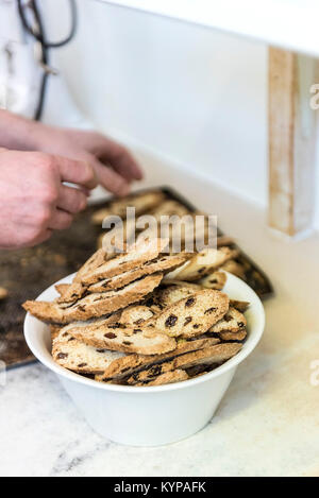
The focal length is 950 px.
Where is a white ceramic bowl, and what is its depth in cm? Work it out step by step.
Location: (150, 401)
Edge pixels: (71, 397), (250, 353)
Apparent span = √((250 − 71)² + (397 − 353)²) = 184 px
Physical span ≈ 19.4 cm
Depth = focal length × physical span ÷ apparent span = 950 × 19.4 ÷ 184 = 100.2 cm
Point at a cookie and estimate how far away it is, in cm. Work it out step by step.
Location: (94, 303)
Edge pixels: (34, 315), (158, 284)
Apparent span = √((158 − 34)² + (315 − 284)²) = 128 px
Physical span ≈ 13.6 cm
Depth = focal length × physical span ÷ apparent span = 950 × 13.6 ÷ 128 = 100.9 cm
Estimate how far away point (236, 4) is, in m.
0.873
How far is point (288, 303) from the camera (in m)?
1.272
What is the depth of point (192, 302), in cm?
100.1
